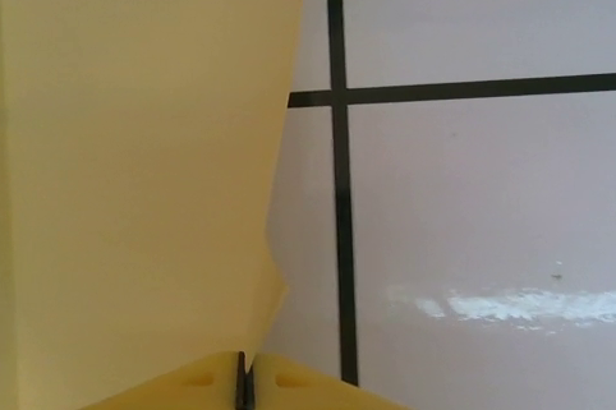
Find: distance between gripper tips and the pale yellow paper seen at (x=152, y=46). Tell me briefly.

Roughly 8.5 cm.

